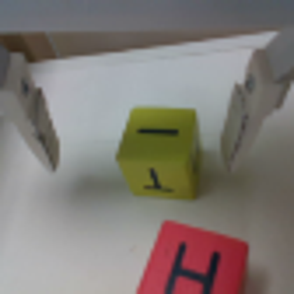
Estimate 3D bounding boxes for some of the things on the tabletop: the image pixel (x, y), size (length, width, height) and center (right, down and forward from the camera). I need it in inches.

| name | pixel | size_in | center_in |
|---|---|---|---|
| yellow letter block | [159, 152] | [1.4, 1.3, 1.5] | [0.4, 0.2, 7.5] |

